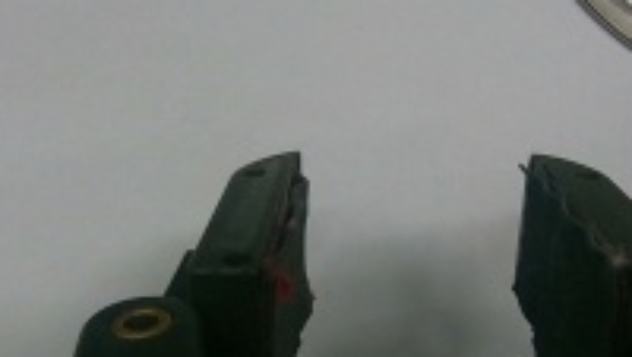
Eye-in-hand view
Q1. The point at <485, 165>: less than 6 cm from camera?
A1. no

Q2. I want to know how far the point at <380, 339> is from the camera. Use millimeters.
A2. 115

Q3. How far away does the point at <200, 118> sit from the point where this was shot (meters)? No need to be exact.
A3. 0.15

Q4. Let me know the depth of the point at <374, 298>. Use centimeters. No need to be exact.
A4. 12

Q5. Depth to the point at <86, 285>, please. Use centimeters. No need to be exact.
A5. 12

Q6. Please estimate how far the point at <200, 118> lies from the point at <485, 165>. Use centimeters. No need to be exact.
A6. 6

